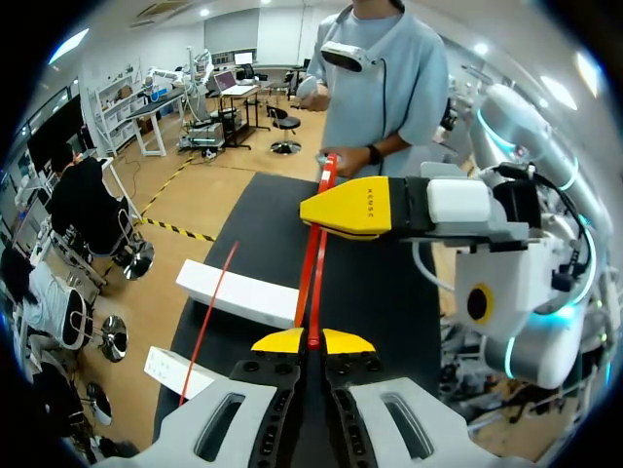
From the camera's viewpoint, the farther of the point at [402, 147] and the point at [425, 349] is the point at [402, 147].
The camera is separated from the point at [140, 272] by 118 cm.
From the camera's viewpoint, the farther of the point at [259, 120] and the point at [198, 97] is the point at [259, 120].
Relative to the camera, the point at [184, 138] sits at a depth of 213 cm.
